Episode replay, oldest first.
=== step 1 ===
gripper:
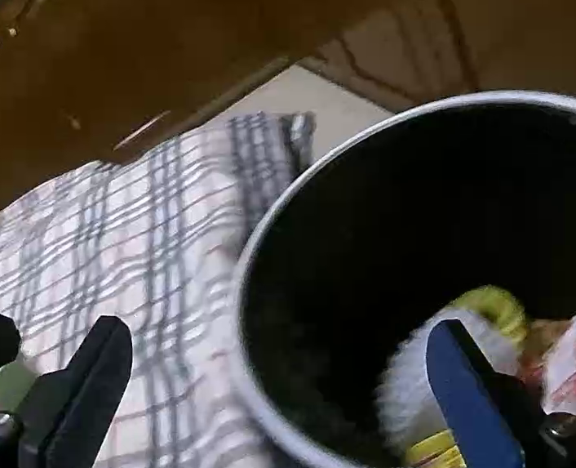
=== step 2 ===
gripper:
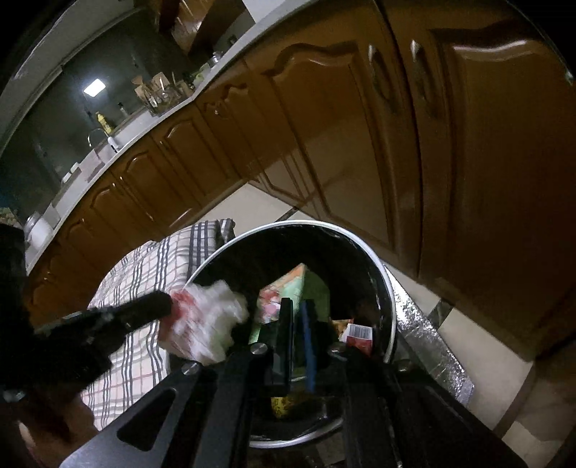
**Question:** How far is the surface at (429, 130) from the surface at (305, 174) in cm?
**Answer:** 49.9 cm

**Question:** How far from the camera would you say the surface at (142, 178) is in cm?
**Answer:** 114.6 cm

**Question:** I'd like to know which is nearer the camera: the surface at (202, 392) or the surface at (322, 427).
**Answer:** The surface at (202, 392)

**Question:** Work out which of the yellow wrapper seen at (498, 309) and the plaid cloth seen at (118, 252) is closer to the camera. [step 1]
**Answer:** The yellow wrapper

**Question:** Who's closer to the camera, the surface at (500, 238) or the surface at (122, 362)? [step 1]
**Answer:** The surface at (122, 362)

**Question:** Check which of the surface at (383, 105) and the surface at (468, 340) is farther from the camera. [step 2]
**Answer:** The surface at (468, 340)

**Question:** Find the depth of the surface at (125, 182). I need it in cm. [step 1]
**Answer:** 42.6 cm

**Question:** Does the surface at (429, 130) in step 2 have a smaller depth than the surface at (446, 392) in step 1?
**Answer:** Nope

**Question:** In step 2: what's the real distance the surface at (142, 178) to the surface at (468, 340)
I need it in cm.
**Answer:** 177.2 cm

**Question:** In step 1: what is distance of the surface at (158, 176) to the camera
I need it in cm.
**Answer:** 40.5 cm

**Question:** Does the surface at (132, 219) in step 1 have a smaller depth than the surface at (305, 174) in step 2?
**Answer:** Yep

